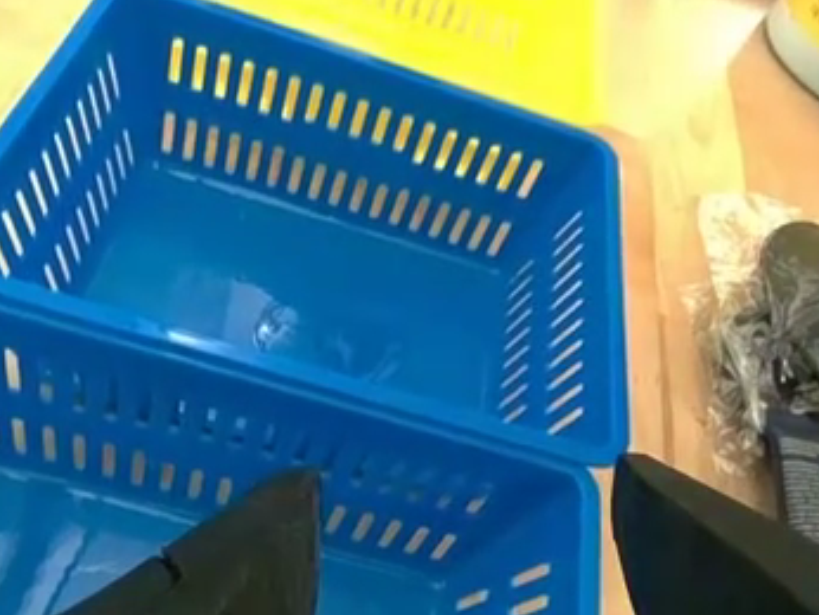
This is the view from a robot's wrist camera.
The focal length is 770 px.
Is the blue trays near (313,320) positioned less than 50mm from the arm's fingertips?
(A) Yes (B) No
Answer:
B
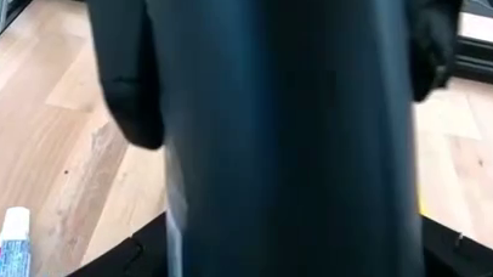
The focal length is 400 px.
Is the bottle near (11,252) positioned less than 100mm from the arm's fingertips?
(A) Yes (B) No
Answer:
B
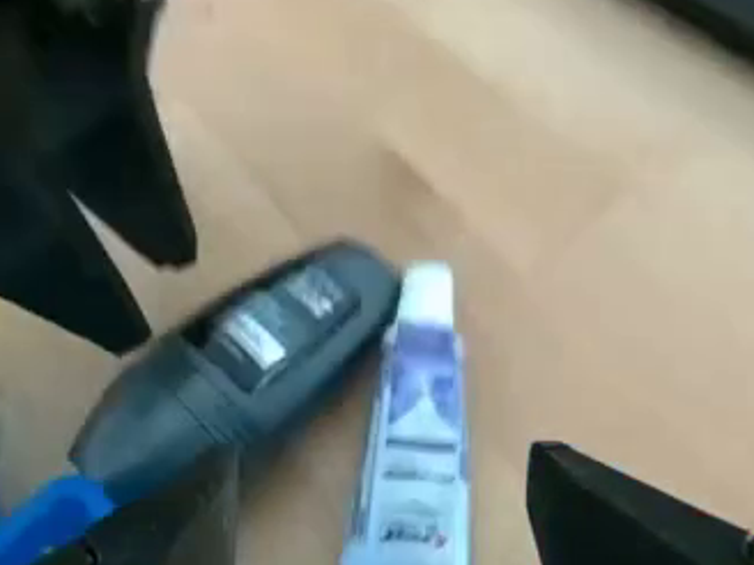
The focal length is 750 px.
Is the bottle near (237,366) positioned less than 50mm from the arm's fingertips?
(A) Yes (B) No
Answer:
B
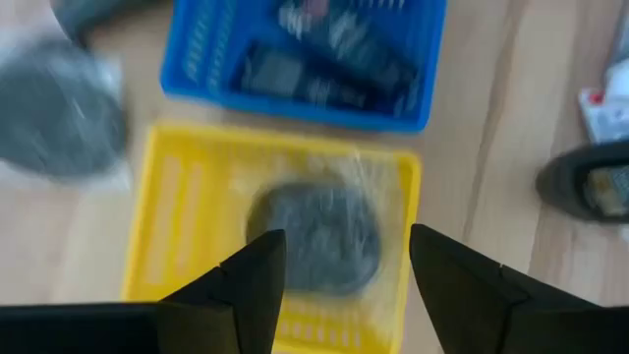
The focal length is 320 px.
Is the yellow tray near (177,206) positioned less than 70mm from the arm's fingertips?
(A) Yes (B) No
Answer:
B
